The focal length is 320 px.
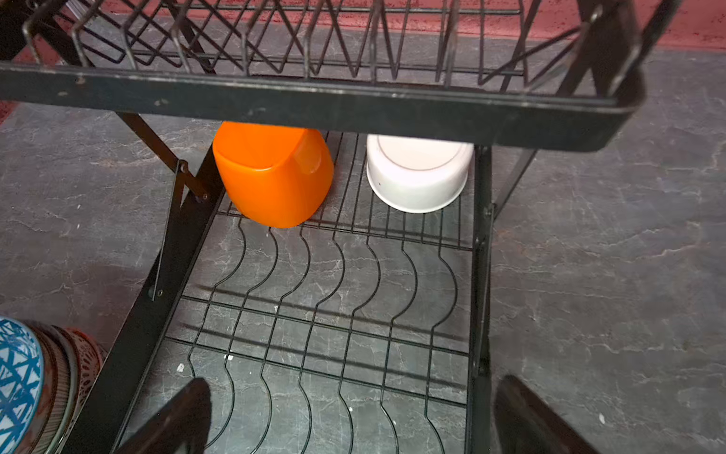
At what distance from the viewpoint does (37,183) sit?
16.37 inches

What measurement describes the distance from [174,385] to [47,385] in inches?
3.94

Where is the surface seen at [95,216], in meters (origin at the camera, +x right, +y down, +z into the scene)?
(-0.337, -0.012, 0.386)

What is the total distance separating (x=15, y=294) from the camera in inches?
13.76

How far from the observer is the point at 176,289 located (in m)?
0.304

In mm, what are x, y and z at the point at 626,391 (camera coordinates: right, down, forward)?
(217, 126, 278)

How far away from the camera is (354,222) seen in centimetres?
33.4

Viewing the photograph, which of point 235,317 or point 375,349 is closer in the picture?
point 375,349

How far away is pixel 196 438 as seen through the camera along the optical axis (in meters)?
0.087

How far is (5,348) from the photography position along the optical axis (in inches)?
8.26

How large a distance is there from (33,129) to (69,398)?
45.8 cm

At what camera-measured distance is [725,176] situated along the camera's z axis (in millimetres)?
352

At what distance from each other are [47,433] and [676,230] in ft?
1.807

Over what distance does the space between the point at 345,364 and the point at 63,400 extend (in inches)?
8.03

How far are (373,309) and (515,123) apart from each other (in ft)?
0.739

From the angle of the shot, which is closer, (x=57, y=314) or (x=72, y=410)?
(x=72, y=410)

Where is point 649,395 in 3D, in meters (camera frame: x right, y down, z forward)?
(0.234, 0.128, 0.276)

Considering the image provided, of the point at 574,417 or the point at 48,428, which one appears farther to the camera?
the point at 574,417

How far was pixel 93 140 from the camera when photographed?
44.1 cm

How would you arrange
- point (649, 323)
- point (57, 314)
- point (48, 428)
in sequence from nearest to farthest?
point (48, 428) < point (649, 323) < point (57, 314)

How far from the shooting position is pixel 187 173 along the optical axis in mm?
285

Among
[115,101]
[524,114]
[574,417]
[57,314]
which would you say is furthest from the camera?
[57,314]

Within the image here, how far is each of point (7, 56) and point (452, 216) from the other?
32.3 centimetres
